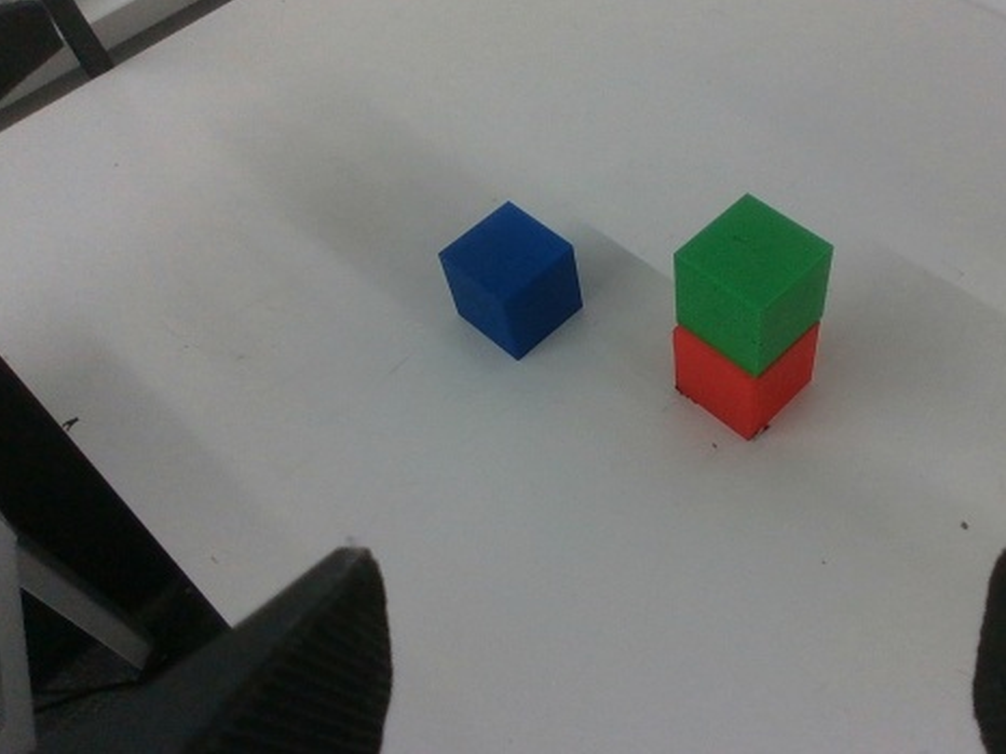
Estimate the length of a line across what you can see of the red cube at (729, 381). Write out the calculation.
Actual span ≈ 6.5 cm
Endpoints: (677, 382), (808, 380)
Apparent span = sqrt((808 - 677)^2 + (382 - 380)^2) = 131 px
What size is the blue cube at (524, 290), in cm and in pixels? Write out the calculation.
Actual span ≈ 6.6 cm
Endpoints: (474, 229), (555, 327)
Apparent span = sqrt((555 - 474)^2 + (327 - 229)^2) = 127 px
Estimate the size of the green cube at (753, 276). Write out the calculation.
Actual span ≈ 6.5 cm
Endpoints: (707, 343), (792, 223)
Apparent span = sqrt((792 - 707)^2 + (343 - 223)^2) = 147 px
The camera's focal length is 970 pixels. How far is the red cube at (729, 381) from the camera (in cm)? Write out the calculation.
Depth = focal length * actual span / apparent span = 970 * 6.5 / 131 = 48.1 cm
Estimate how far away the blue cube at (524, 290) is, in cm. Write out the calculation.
Depth = focal length * actual span / apparent span = 970 * 6.6 / 127 = 50.4 cm
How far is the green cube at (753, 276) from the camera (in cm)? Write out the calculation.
Depth = focal length * actual span / apparent span = 970 * 6.5 / 147 = 42.9 cm
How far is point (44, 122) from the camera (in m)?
0.645
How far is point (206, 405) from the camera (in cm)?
51.3
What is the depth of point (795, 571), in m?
0.442
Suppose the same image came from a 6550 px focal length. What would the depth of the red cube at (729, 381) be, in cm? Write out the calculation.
Depth = focal length * actual span / apparent span = 6550 * 6.5 / 131 = 325.0 cm
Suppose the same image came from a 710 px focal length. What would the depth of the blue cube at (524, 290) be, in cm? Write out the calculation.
Depth = focal length * actual span / apparent span = 710 * 6.6 / 127 = 36.9 cm
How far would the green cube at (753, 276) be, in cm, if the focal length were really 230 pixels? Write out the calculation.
Depth = focal length * actual span / apparent span = 230 * 6.5 / 147 = 10.2 cm
